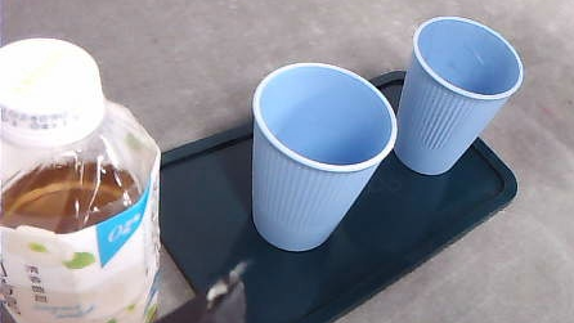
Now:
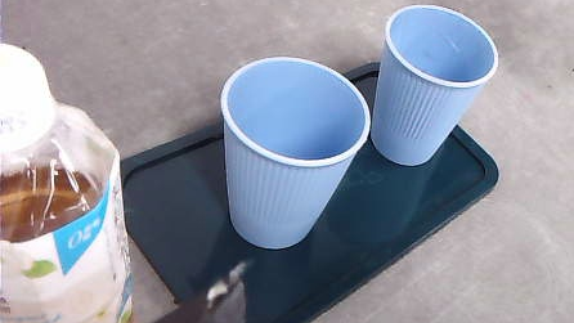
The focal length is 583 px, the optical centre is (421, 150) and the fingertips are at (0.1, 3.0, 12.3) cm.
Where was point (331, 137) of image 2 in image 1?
[358, 143]
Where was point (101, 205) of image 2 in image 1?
[142, 201]
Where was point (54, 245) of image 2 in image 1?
[96, 237]
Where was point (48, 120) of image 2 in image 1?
[98, 116]
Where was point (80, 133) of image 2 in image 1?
[125, 130]
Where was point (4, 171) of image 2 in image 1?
[53, 163]
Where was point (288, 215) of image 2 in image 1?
[311, 218]
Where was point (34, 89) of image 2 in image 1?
[86, 86]
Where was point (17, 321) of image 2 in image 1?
[52, 310]
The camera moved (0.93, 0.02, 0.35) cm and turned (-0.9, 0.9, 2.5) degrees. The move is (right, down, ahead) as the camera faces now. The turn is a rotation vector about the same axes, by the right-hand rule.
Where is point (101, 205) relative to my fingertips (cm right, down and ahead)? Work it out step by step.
Same point in image 1: (142, 201)
Lens distortion: small
Without the rotation = (142, 201) rotated by (0.9, -0.9, -2.5) degrees = (133, 205)
Parallax in x = 133 - 101 = 32 px
Pixels from centre = 133 - 421 = -288 px
Depth = (focal length · move right - pixels from centre · move ahead) / parallax = (583 · 0.93 - (-288) · 0.35) / 32 = (542.19 - (-100.8)) / 32 = 642.99 / 32 = 20.1 cm
Right of the camera = (x - centre x) · depth / focal length = (101 - 421) · 20.1 / 583 = -11.0 cm
Down from the camera = (y - centre y) · depth / focal length = (205 - 150) · 20.1 / 583 = 1.9 cm
Offset = (right, down, depth) - fingertips = (-11.0, 1.9, 20.1) - (0.1, 3.0, 12.3) = (-11.1, -1.1, 7.8) cm
Between the fingers? no
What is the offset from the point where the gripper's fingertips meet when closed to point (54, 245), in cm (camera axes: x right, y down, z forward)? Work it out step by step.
Same point in image 1: (96, 237)
Lens distortion: small
Without the rotation = (96, 237) rotated by (0.9, -0.9, -2.5) degrees = (89, 243)
Parallax in x = 89 - 54 = 35 px
Pixels from centre = 89 - 421 = -332 px
Depth = (focal length · move right - pixels from centre · move ahead) / parallax = (583 · 0.93 - (-332) · 0.35) / 35 = (542.19 - (-116.2)) / 35 = 658.39 / 35 = 18.8 cm
Right of the camera = (x - centre x) · depth / focal length = (54 - 421) · 18.8 / 583 = -11.8 cm
Down from the camera = (y - centre y) · depth / focal length = (245 - 150) · 18.8 / 583 = 3.1 cm
Offset = (right, down, depth) - fingertips = (-11.8, 3.1, 18.8) - (0.1, 3.0, 12.3) = (-11.9, 0.1, 6.5) cm
Between the fingers? no
